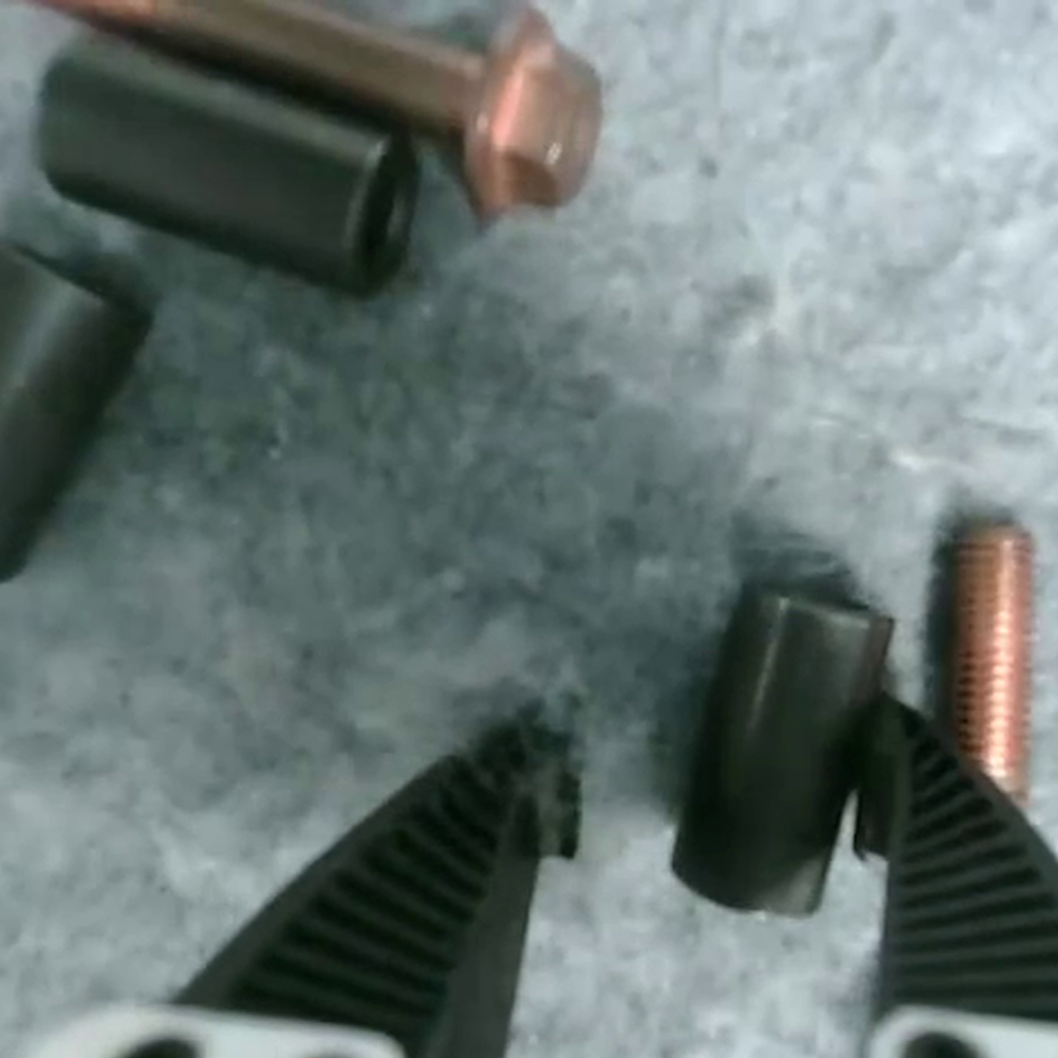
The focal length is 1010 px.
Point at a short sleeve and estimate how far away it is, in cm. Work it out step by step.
Location: (783, 752)
Endpoints: (735, 909), (819, 600)
Size in the image = sqrt((819 - 735)^2 + (909 - 600)^2) = 320 px
Actual size ≈ 3.3 cm
Distance = focal length * actual size / size in the image = 1010 * 3.3 / 320 = 10.4 cm
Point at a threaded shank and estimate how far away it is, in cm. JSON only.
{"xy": [991, 651], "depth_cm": 11.4}
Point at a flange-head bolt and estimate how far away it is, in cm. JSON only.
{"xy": [525, 113], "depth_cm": 10.0}
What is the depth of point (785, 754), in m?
0.10
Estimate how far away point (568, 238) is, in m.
0.12
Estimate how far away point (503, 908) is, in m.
0.10
